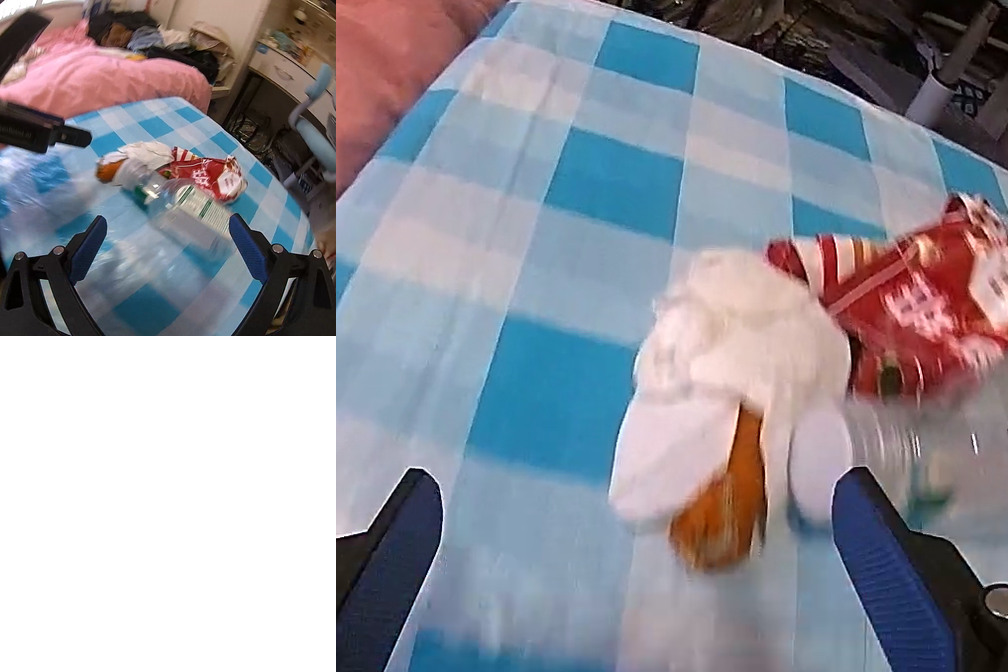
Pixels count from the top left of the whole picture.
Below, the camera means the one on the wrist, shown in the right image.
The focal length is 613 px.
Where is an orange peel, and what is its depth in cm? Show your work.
Position in the image: (723, 516)
Edge pixels: (691, 568), (762, 452)
Size in the image = √((762 - 691)² + (568 - 452)²) = 136 px
Physical size ≈ 4.1 cm
Distance from the camera = focal length × physical size / size in the image = 613 × 4.1 / 136 = 18.5 cm
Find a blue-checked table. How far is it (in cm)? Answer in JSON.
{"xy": [540, 288], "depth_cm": 21.6}
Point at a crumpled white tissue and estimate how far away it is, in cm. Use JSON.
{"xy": [727, 348], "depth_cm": 19.9}
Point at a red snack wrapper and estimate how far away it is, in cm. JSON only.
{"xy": [925, 308], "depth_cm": 23.6}
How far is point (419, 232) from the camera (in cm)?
21.5
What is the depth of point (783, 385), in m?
0.193
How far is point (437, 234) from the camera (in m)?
0.216
